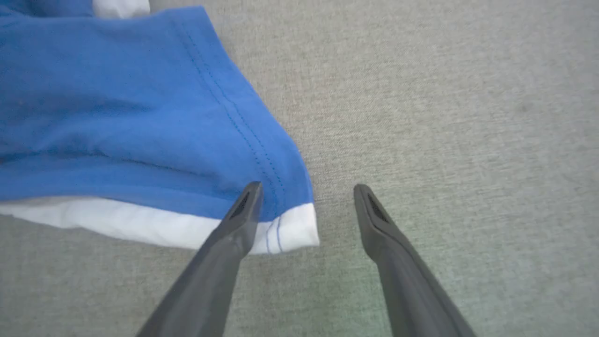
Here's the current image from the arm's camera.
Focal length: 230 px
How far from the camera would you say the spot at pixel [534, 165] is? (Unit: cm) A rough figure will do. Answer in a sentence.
From the viewpoint of this photo, the spot at pixel [534, 165] is 11 centimetres away.
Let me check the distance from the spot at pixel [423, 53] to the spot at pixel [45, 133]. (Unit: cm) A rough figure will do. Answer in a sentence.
The vector from the spot at pixel [423, 53] to the spot at pixel [45, 133] has a length of 22 centimetres.
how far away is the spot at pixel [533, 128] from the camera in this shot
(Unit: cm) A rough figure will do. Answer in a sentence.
The spot at pixel [533, 128] appears at a camera distance of 11 centimetres.
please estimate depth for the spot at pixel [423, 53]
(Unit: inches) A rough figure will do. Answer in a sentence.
Looking through the camera, the spot at pixel [423, 53] is about 5 inches away.
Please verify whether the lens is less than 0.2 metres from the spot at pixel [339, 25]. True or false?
true
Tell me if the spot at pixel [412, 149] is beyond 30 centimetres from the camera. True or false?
false
